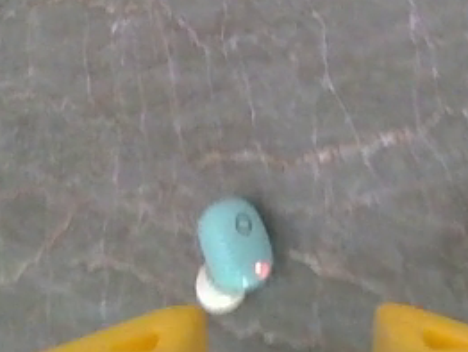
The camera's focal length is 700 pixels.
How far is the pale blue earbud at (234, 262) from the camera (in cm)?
17.5
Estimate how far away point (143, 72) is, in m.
0.189
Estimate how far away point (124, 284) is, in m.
0.189
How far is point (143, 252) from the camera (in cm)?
18.7
